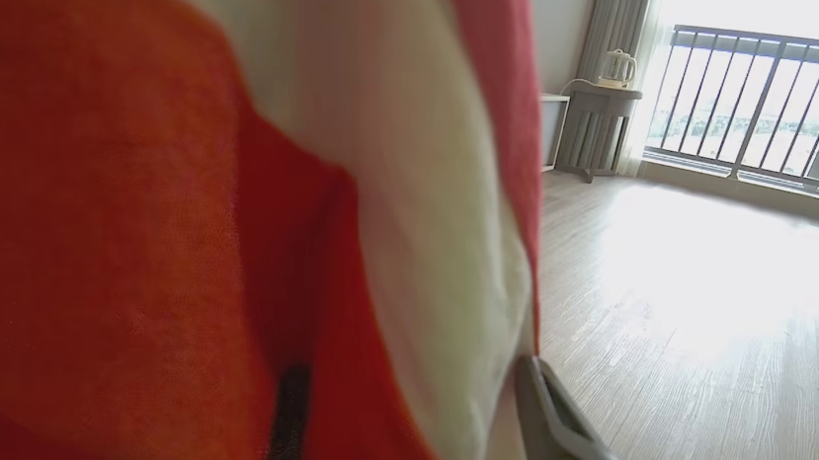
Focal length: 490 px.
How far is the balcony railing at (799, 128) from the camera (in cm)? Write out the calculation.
Actual span ≈ 87.2 cm
Edge pixels: (788, 185), (817, 39)
Apparent span = √((817 − 788)² + (185 − 39)²) = 149 px
Depth = focal length × actual span ÷ apparent span = 490 × 87.2 ÷ 149 = 286.8 cm
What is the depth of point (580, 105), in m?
3.000
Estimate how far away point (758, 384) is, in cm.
117.8
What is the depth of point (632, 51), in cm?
299.1
